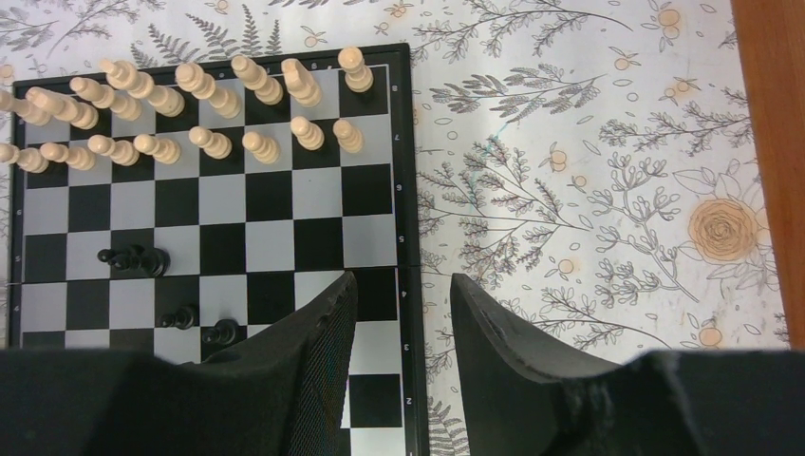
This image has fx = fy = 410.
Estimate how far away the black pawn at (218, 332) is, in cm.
23.1
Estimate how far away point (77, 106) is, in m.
0.261
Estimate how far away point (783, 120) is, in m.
0.231
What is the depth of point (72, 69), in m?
0.302
